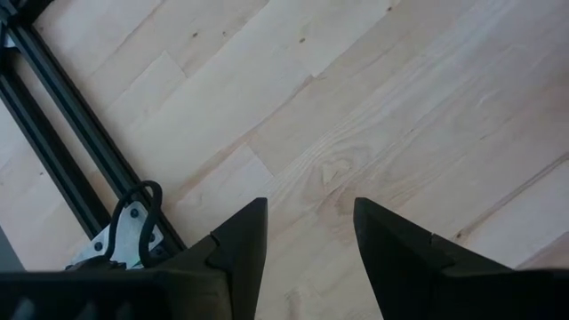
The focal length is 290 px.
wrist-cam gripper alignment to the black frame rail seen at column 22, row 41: 0.321 m left and 0.075 m up
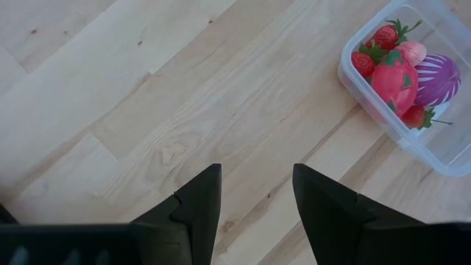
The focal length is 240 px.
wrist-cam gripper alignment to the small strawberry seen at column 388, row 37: 0.153 m right and 0.068 m up
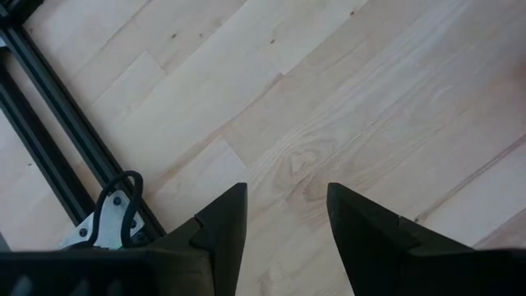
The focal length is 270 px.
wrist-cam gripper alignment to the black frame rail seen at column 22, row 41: 0.316 m left and 0.071 m up
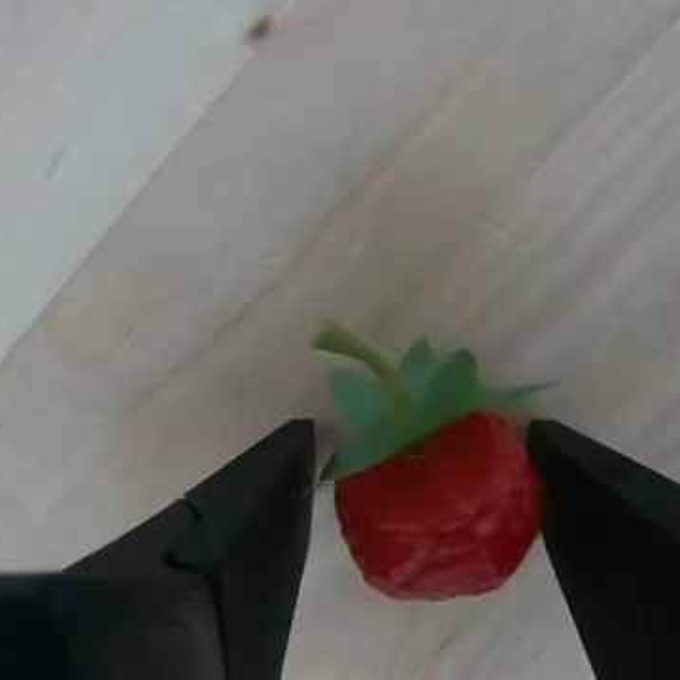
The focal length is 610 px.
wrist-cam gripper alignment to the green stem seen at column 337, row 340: 0.016 m left and 0.020 m up
